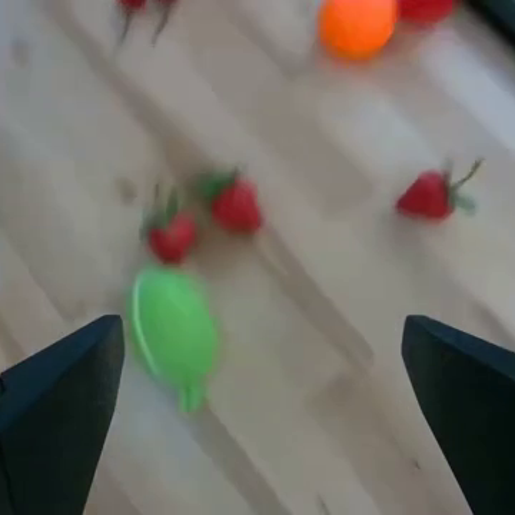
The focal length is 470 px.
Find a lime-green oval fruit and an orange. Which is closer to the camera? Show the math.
Lime-green oval fruit: at (175, 331), depth ≈ 25.9 cm
Orange: at (356, 37), depth ≈ 30.9 cm
Depths: 25.9 < 30.9
Closer to the camera: lime-green oval fruit
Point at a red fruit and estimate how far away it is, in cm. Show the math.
Position in the image: (172, 238)
Endpoints: (153, 253), (197, 228)
Apparent size = √((197 - 153)² + (253 - 228)²) = 51 px
Physical size ≈ 3.1 cm
Distance from the camera = focal length · physical size / apparent size = 470 · 3.1 / 51 = 28.6 cm
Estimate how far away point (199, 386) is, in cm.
27.9
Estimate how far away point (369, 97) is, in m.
0.327
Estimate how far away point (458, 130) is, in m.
0.319
